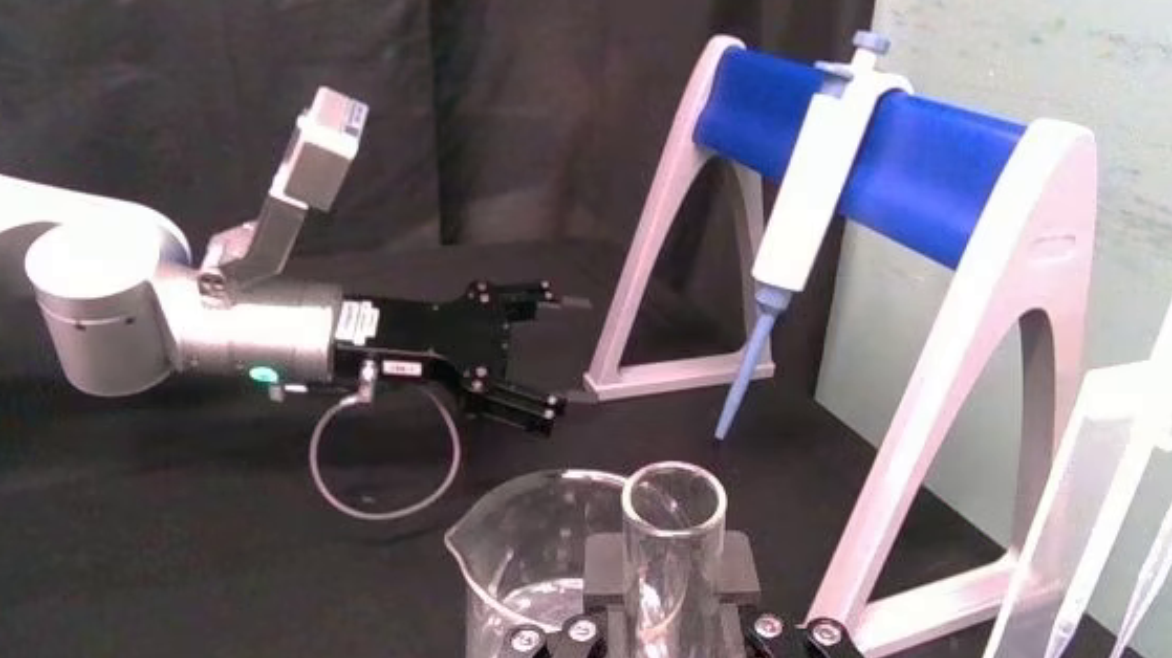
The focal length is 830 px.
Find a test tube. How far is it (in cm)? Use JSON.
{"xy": [674, 501], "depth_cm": 14.4}
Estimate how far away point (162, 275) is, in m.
0.425
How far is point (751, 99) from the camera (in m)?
0.529
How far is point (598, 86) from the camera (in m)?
0.903
